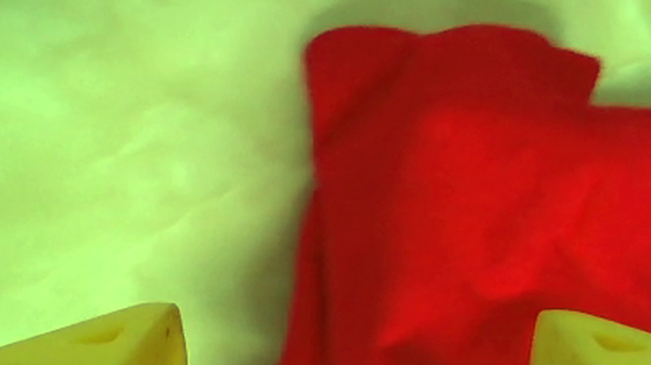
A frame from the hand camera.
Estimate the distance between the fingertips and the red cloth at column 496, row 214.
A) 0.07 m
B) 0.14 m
A
